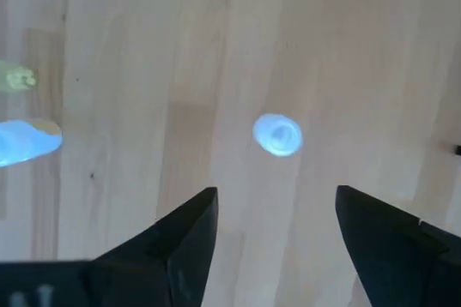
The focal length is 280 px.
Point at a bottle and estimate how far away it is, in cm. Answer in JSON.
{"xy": [15, 141], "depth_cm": 20.4}
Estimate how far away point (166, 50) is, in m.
0.254
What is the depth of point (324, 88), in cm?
27.7
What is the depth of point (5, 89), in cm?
23.5
